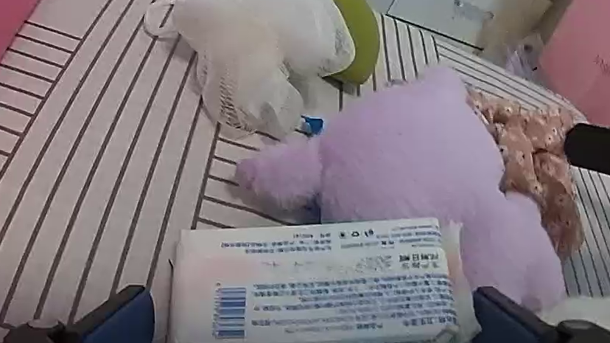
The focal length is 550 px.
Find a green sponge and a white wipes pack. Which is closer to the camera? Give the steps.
Green sponge: pixel (367, 24), depth: about 27.3 cm
White wipes pack: pixel (379, 294), depth: about 14.2 cm
Compare the depths: 14.2 < 27.3
Closer to the camera: white wipes pack
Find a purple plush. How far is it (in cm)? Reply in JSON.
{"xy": [408, 151], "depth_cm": 18.1}
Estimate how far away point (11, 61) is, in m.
0.20
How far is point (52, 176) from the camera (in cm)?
17.5
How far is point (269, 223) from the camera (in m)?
0.20
